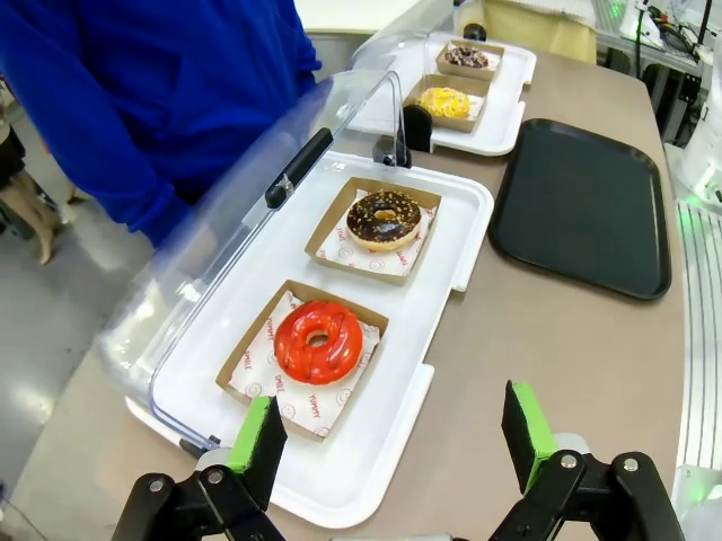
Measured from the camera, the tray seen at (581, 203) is 0.538 m away.
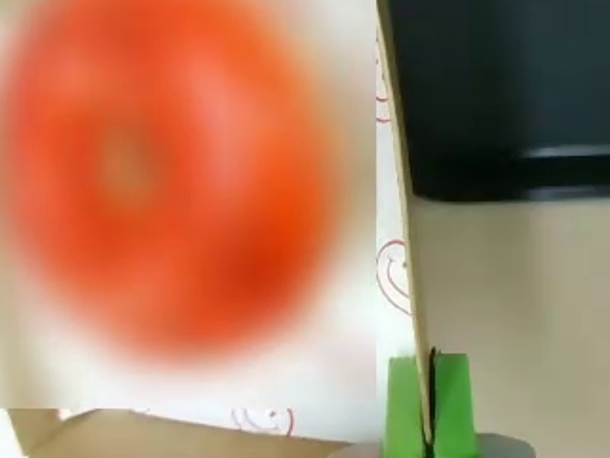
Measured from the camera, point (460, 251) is 0.264 m away.
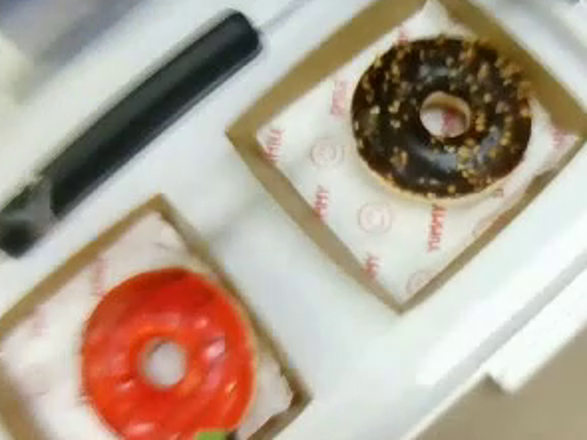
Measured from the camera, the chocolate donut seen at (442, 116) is 0.366 m away.
